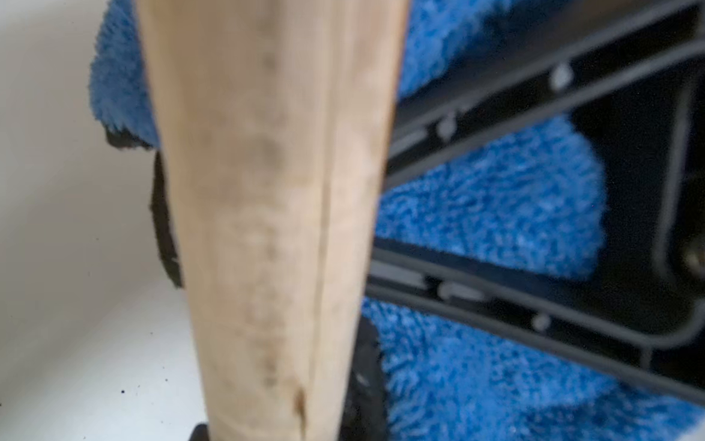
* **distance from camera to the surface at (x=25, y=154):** 18.0 centimeters
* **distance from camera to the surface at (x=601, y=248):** 8.2 centimeters
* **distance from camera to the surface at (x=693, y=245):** 7.3 centimeters
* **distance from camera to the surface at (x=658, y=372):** 8.2 centimeters
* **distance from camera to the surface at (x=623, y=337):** 7.8 centimeters
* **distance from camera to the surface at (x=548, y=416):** 9.8 centimeters
